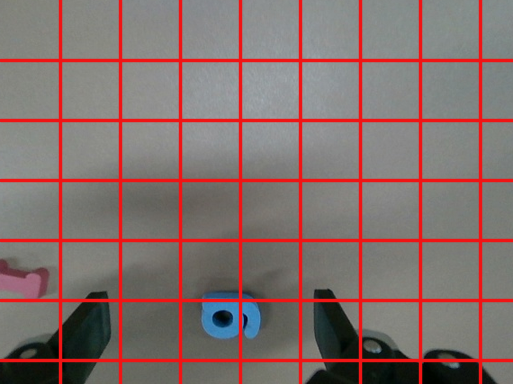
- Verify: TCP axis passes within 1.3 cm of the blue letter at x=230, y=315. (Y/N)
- N
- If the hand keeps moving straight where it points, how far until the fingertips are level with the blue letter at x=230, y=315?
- 3.2 cm
